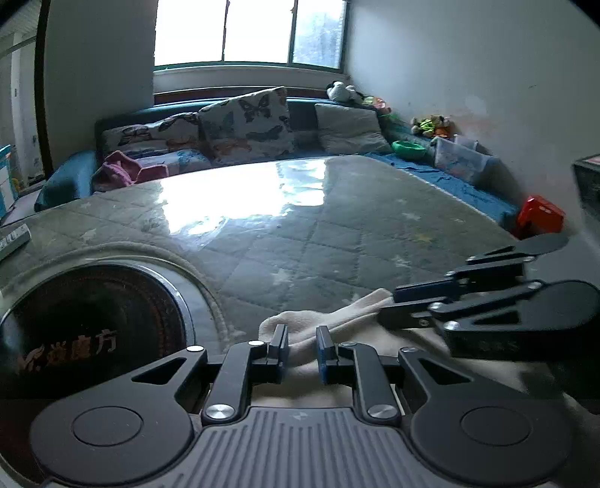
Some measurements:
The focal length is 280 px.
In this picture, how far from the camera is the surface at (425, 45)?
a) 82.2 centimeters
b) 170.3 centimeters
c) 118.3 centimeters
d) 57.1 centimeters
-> b)
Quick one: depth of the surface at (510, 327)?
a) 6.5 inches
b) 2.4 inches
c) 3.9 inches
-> c)
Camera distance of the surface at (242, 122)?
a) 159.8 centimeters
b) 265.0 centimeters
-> a)
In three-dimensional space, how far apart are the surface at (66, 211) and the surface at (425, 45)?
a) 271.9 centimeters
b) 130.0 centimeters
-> a)
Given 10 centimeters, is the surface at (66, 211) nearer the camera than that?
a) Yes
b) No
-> b)
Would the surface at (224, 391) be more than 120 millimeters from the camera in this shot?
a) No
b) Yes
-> a)
